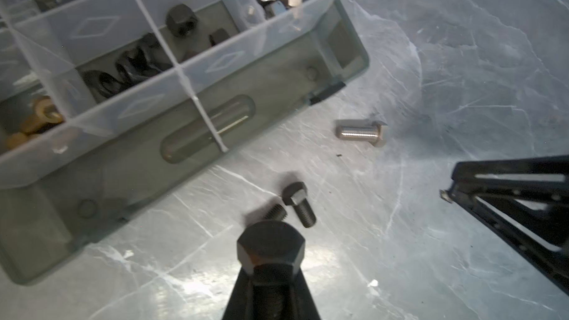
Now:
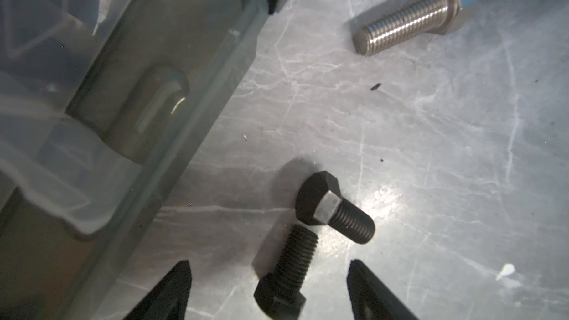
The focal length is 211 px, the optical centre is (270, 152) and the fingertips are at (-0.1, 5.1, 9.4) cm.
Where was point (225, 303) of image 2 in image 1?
[222, 232]
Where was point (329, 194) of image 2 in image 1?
[302, 191]
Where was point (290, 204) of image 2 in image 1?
[278, 193]
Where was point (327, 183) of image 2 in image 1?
[302, 186]
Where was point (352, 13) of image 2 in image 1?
[339, 117]
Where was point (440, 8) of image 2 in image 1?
[374, 134]
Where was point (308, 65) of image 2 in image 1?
[312, 130]
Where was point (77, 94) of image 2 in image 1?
[202, 89]
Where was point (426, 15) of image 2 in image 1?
[368, 134]
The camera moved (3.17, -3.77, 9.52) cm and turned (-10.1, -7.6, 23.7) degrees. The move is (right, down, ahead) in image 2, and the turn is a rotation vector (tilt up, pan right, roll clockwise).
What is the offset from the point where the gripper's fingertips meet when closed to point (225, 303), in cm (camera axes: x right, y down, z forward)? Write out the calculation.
Same point in image 1: (222, 232)
Lens distortion: small
Corrected for the turn = (222, 232) rotated by (10.1, 7.6, -23.7) degrees = (278, 198)
Parallax in y = 198 − 303 = -105 px
Pixels from centre = 198 − 152 = 46 px
Depth = (focal length × move down − pixels from centre × move ahead) ÷ parallax = (211 × (-3.77) − 46 × 9.52) ÷ (-105) = (-795.47 − 437.92) ÷ (-105) = -1233.39 ÷ (-105) = 11.7 cm
Right of the camera ≈ -2.4 cm
Down from the camera ≈ 7.9 cm
Offset = (right, down, depth) − fingertips = (-2.4, 7.9, 11.7) − (-0.1, 5.1, 9.4) = (-2.3, 2.8, 2.3) cm
Between the fingers? no
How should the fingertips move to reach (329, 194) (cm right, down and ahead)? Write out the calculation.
Same point in image 1: (302, 191)
Lens distortion: small
Corrected for the turn = (302, 191) rotated by (10.1, 7.6, -23.7) degrees = (336, 133)
Parallax in y = 133 − 194 = -61 px
Pixels from centre = 133 − 152 = -19 px
Depth = (focal length × move down − pixels from centre × move ahead) ÷ parallax = (211 × (-3.77) − (-19) × 9.52) ÷ (-61) = (-795.47 − (-180.88)) ÷ (-61) = -614.59 ÷ (-61) = 10.1 cm
Right of the camera = (x − centre x) × depth ÷ focal length = (329 − 270) × 10.1 ÷ 211 = 2.8 cm
Down from the camera = (y − centre y) × depth ÷ focal length = (194 − 152) × 10.1 ÷ 211 = 2.0 cm
Offset = (right, down, depth) − fingertips = (2.8, 2.0, 10.1) − (-0.1, 5.1, 9.4) = (2.9, -3.1, 0.7) cm
Between the fingers? no
